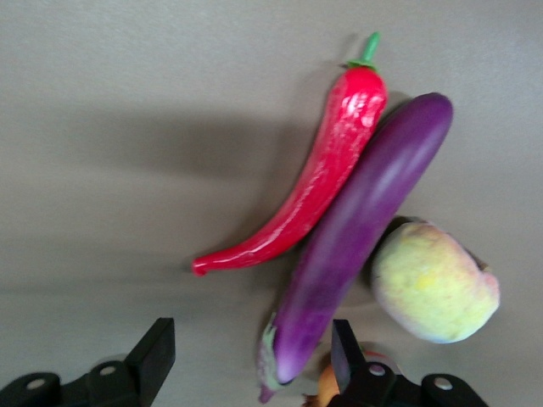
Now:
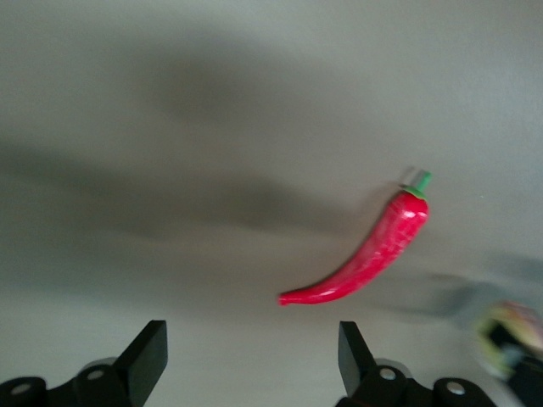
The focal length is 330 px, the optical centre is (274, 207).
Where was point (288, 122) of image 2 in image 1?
out of view
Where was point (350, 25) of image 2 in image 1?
out of view
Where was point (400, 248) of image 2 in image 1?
[352, 151]
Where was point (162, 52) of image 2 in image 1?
out of view
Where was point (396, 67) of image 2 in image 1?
out of view
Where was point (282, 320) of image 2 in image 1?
[213, 305]
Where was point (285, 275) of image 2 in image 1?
[191, 225]
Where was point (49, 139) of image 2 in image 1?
out of view
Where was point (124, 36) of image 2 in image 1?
out of view
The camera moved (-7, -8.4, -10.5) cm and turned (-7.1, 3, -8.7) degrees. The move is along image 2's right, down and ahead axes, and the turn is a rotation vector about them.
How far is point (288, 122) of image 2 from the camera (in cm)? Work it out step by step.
Same point in image 1: out of view, so can't triangulate
Depth: about 22.8 cm
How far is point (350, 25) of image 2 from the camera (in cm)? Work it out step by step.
Same point in image 1: out of view, so can't triangulate
Depth: about 20.4 cm
